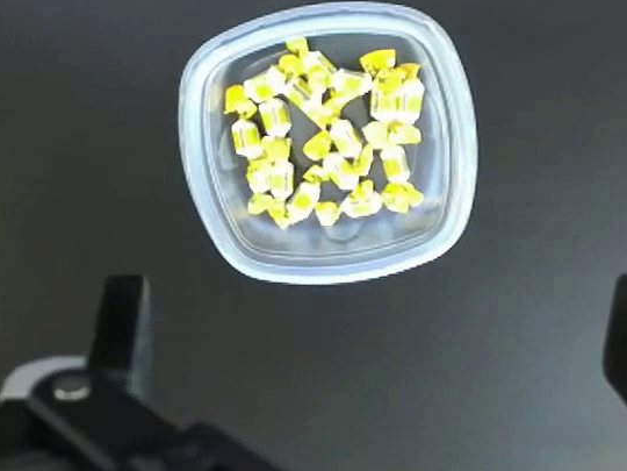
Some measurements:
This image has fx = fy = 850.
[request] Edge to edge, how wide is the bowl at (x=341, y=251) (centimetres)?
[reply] Approximately 18.6 cm.
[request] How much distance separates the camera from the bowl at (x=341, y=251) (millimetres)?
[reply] Approximately 595 mm.
